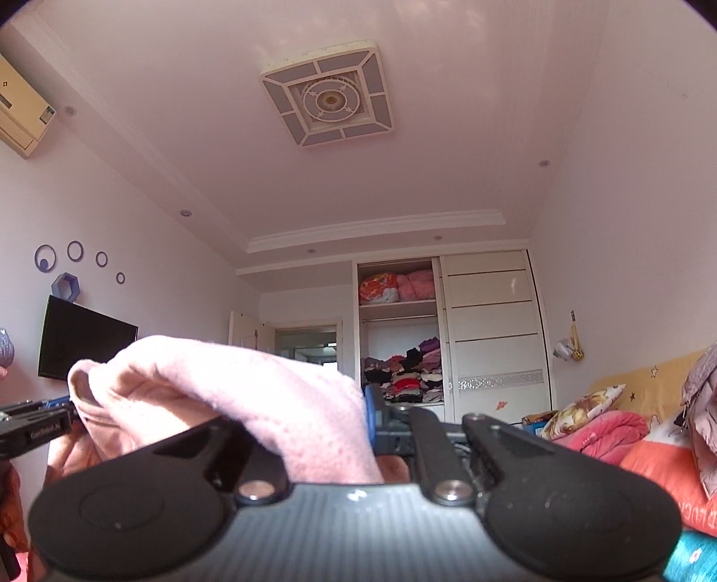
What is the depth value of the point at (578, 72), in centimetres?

112.7 cm

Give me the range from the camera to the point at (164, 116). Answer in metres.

1.423 m

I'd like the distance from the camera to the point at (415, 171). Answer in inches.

81.1 in

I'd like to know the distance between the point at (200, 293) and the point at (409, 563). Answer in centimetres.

279.2 cm

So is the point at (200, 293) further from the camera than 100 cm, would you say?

Yes

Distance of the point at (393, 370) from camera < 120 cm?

No

